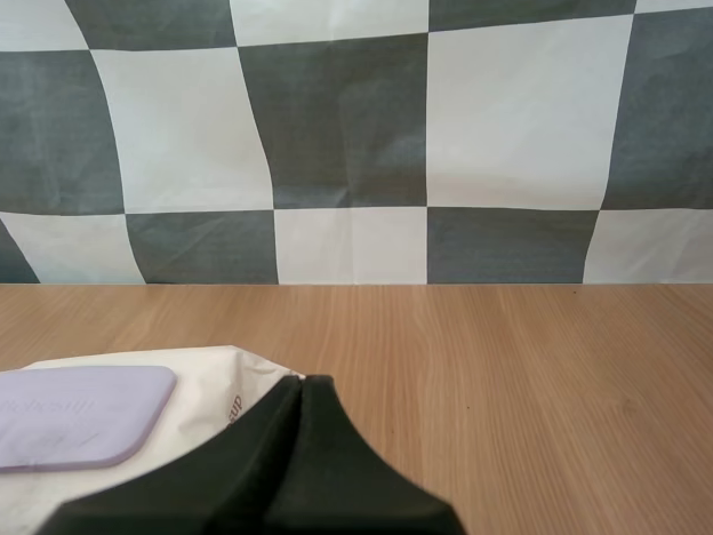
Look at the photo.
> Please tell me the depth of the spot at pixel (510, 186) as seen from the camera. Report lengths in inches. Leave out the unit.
16.0
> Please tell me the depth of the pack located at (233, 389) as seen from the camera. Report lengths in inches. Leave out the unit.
9.6
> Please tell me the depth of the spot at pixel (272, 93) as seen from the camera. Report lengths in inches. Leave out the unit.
15.1
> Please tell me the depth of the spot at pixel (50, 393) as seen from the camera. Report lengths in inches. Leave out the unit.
8.9
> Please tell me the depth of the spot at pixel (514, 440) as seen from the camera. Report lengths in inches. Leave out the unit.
11.1
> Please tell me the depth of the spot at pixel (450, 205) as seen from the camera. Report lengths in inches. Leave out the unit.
16.8
